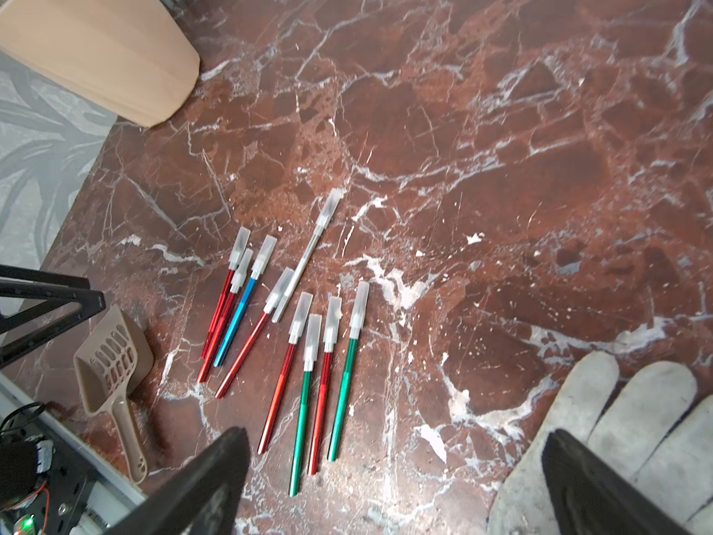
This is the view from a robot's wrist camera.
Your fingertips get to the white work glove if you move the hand 15.7cm to the right, 8.4cm down and 6.1cm forward.
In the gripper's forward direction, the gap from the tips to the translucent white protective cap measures 17.0cm.
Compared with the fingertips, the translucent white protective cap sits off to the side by 3.3cm to the left.
